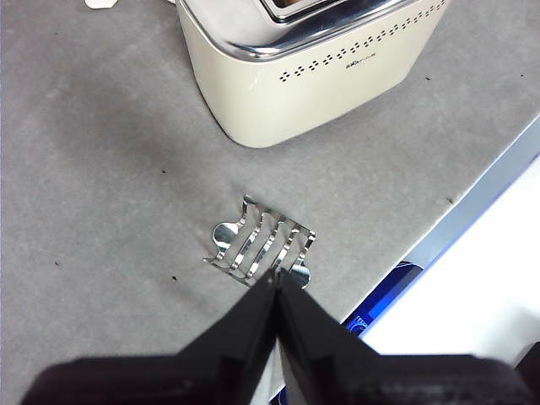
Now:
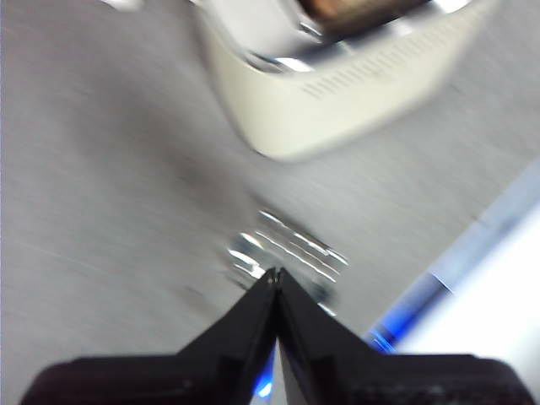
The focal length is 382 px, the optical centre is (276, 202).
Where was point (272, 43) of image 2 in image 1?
[249, 33]
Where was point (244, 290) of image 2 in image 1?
[229, 277]
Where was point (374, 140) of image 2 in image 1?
[350, 128]
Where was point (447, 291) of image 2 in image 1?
[424, 270]
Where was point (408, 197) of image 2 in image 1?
[385, 182]
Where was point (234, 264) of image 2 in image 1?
[219, 253]
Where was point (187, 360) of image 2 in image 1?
on the gripper
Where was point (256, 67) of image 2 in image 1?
[234, 57]
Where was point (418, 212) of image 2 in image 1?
[395, 196]
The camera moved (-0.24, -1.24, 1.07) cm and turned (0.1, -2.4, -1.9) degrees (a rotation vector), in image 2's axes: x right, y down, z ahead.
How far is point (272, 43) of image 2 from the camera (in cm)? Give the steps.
In image 1: (249, 33)
Lens distortion: small
Without the rotation = (249, 33) rotated by (-0.1, 2.4, 1.9) degrees = (271, 34)
Parallax in y = 34 - 43 = -9 px, too small to triangulate
Estimated depth ≈ 26.8 cm
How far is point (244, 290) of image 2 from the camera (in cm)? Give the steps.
In image 1: (229, 277)
Lens distortion: small
Without the rotation = (229, 277) rotated by (-0.1, 2.4, 1.9) degrees = (243, 276)
Parallax in y = 276 - 290 = -14 px
Pixels from centre = 276 - 202 = 74 px
Depth = (focal length * move down - pixels from centre * move ahead) / parallax = (382 * (-1.24) - 74 * 1.07) / (-14) = (-473.68 - 79.18) / (-14) = -552.86 / (-14) = 39.5 cm
